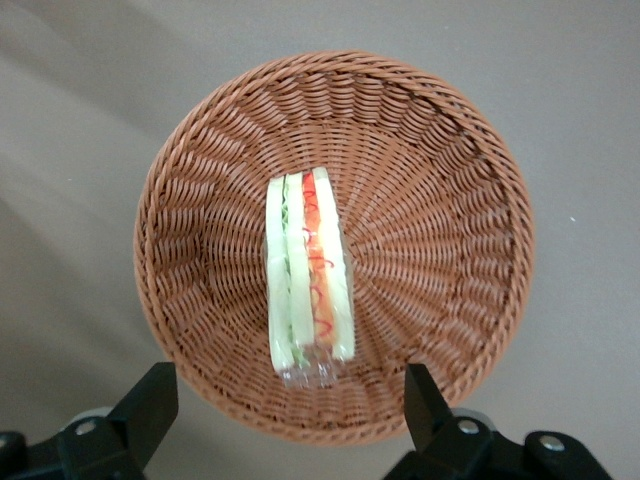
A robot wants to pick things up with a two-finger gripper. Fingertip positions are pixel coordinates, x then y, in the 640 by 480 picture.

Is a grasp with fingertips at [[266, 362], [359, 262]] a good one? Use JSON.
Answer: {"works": false, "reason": "slips"}

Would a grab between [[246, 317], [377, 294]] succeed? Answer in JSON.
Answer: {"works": true}

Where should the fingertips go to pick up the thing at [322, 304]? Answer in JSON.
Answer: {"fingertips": [[245, 314], [375, 285]]}

